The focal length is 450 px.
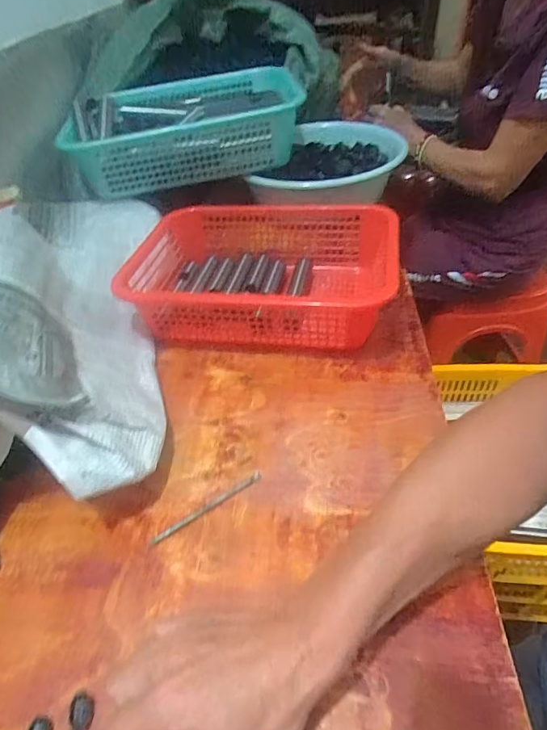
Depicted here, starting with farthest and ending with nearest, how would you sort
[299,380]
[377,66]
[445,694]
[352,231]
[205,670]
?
[377,66]
[352,231]
[299,380]
[445,694]
[205,670]

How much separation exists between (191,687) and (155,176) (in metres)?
0.664

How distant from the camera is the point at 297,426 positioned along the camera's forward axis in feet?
1.577

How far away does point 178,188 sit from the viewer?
72.3 cm

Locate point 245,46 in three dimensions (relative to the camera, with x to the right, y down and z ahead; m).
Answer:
(-0.057, -0.626, 0.908)

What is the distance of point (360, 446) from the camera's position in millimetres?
454

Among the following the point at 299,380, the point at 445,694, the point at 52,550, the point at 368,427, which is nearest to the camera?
the point at 445,694

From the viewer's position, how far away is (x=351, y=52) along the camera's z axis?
4.759 feet

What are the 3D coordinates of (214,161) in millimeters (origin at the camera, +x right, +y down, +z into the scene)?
(-91, -311, 699)

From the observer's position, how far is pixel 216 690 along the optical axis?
0.250 metres

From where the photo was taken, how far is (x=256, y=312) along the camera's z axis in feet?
1.723

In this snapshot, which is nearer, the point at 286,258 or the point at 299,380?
the point at 299,380

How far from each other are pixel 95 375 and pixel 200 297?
145 millimetres

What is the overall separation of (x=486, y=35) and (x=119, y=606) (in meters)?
0.992

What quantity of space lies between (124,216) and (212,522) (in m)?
0.511

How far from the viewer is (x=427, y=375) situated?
523mm

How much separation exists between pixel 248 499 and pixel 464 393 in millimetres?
748

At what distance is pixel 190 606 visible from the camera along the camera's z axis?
342 mm

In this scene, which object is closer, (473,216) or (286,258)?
(286,258)

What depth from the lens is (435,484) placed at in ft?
1.065

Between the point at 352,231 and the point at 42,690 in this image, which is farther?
the point at 352,231

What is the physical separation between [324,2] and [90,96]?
928mm

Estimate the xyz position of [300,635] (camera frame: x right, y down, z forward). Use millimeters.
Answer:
(16, 164, 270)
